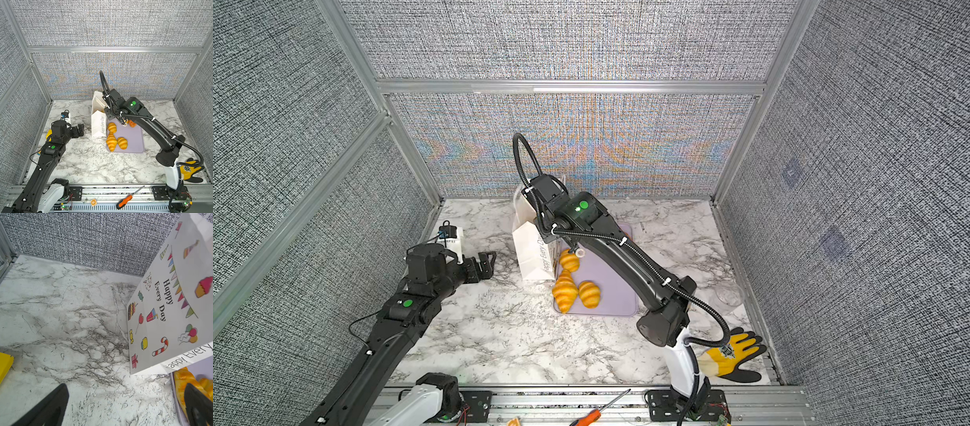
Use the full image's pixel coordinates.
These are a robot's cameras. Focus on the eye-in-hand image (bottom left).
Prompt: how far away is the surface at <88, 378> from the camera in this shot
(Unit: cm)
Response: Around 29.3 centimeters.

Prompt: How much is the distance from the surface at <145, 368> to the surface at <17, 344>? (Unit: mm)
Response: Around 305 millimeters.

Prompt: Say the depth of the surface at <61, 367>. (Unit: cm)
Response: Around 30.2 centimeters.

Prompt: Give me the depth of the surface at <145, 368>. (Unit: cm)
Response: Around 23.4 centimeters.

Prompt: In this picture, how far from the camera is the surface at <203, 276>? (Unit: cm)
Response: Around 13.3 centimeters.

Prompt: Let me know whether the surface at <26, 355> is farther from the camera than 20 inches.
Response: No.

